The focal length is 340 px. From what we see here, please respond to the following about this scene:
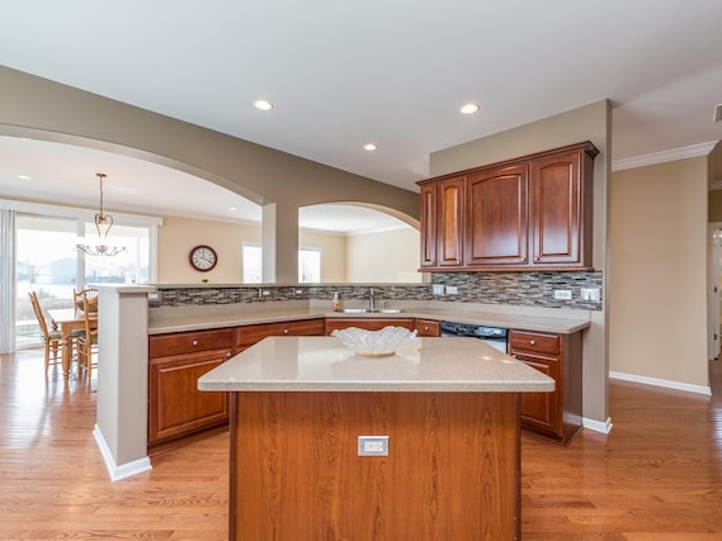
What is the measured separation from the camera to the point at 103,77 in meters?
2.45

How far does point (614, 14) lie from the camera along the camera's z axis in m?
1.84

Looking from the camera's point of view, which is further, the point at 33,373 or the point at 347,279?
the point at 347,279

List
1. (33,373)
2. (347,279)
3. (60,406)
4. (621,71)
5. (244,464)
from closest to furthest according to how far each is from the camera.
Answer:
(244,464)
(621,71)
(60,406)
(33,373)
(347,279)

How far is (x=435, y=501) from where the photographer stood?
1.27 m

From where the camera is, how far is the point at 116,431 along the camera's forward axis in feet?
6.99

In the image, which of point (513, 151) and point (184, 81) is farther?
point (513, 151)

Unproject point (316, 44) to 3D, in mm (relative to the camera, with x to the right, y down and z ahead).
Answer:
(-274, -1395, 2125)

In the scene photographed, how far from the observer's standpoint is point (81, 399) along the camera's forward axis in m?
3.44

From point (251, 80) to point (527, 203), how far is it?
7.88 feet

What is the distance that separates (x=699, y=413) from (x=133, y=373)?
4.61 m

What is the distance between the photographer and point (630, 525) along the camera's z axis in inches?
67.6

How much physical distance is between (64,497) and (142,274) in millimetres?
5842

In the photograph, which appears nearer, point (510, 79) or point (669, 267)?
point (510, 79)

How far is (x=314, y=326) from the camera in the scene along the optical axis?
3.29 meters

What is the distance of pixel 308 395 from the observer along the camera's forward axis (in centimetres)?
128

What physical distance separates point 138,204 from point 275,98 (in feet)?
17.0

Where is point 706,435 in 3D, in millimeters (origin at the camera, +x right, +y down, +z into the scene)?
(2673, 1278, 2666)

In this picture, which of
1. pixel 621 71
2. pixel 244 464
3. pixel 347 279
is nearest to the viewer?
pixel 244 464

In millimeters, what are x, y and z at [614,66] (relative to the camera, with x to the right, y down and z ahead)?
(1696, -1364, 2300)

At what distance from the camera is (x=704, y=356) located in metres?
3.55

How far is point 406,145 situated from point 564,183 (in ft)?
5.48

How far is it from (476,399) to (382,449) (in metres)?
0.39
